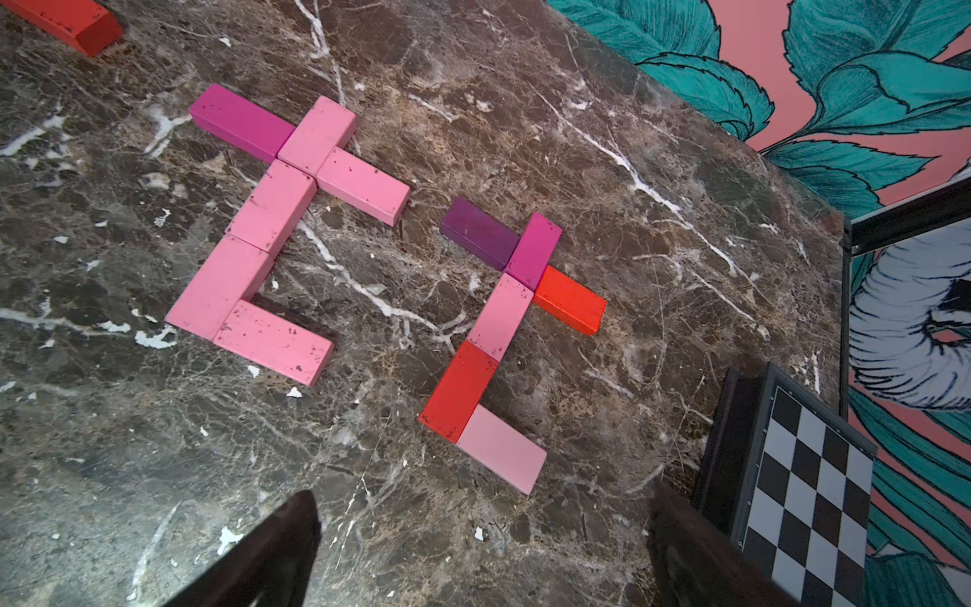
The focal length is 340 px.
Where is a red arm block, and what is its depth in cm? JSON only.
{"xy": [79, 22], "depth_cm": 22.5}
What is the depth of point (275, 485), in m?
0.206
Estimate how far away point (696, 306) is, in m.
0.334
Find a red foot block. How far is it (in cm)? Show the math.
Pixel: (456, 395)
Edges: (440, 380), (478, 402)
Size in pixels = sqrt((478 - 440)^2 + (402 - 380)^2) = 44 px
Real size: about 3.0 cm
Distance from the camera = focal length * real size / size in pixels = 340 * 3.0 / 44 = 23.2 cm
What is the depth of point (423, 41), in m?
0.320
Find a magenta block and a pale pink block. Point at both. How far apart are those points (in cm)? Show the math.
Magenta block: at (230, 117), depth: about 23.8 cm
Pale pink block: at (490, 441), depth: about 23.4 cm
Difference across the image: about 27.7 cm
Depth difference = 23.8 - 23.4 = 0.4 cm
Total distance = sqrt(difference across the image^2 + depth difference^2) = sqrt(27.7^2 + 0.4^2) = 27.7 cm
